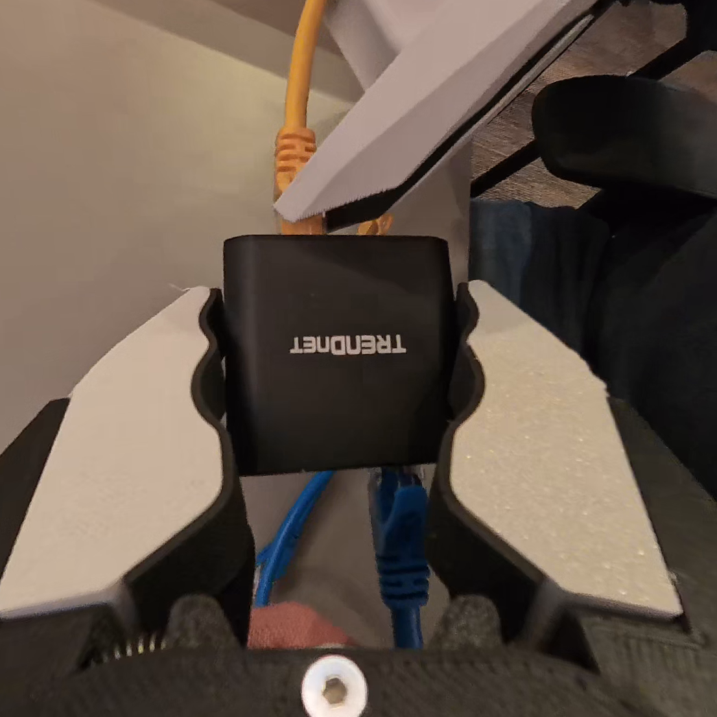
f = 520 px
Q1. distance the spot at [77, 214] and the spot at [290, 187]
Give it in inches.
A1. 8.0 inches

Q2. Do you think the spot at [292, 227] or the spot at [112, 336] is closer to the camera?
A2. The spot at [292, 227]

Q3. From this vantage point, how far off is the spot at [499, 204] in inches?
A3. 16.8 inches

Q4. How far into the scene is the spot at [77, 214], counting from the camera in inches?
A4. 10.2 inches

Q5. What's the straight distance from the spot at [203, 542] over to the spot at [499, 204] in inches?
A5. 16.1 inches

Q6. The spot at [203, 542] is how far from the camera in inches?
A6. 2.7 inches

Q7. How far from the camera would you say the spot at [144, 664] is in inches?
A7. 2.0 inches

Q8. Is the spot at [290, 187] nearer than 7 inches to the camera or not?
A8. Yes

